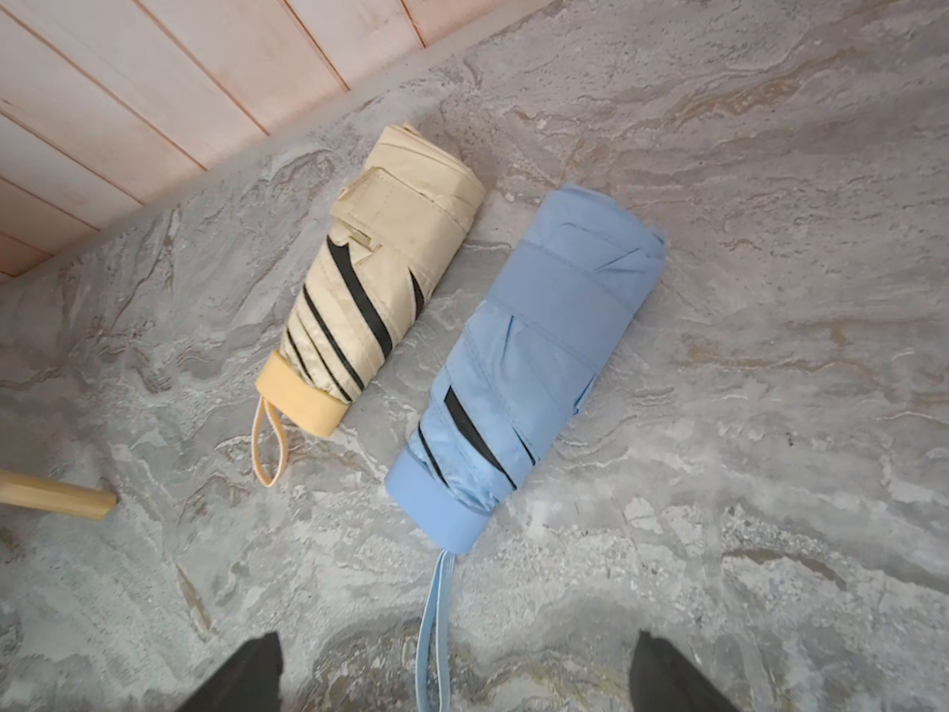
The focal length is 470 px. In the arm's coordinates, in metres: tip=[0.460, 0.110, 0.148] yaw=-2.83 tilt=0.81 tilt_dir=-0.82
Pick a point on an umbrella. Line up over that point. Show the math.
Umbrella: at (404, 214)
Going straight down, the gripper lands at: (582, 586)
Error right in the picture ≈ -0.070 m
Error up in the picture ≈ 0.164 m
Picture right, in the arm's axes = (cos(yaw), sin(yaw)) = (cos(-2.83), sin(-2.83)) = (-0.952, -0.307)
Picture up, in the arm's axes = (-sin(yaw), cos(yaw)) = (0.307, -0.952)
Move = error right × picture right + error up × picture up = -0.070 × (-0.952, -0.307) + 0.164 × (0.307, -0.952) = (0.117, -0.135) m
Goal = tip + move = (0.460, 0.110) + (0.117, -0.135) = (0.577, -0.025) m
Distance to move = √(0.117² + (-0.135)²) = 0.179 m
Lined up to begin with (within 0.02 m)? 0.179 ≥ 0.02, so no
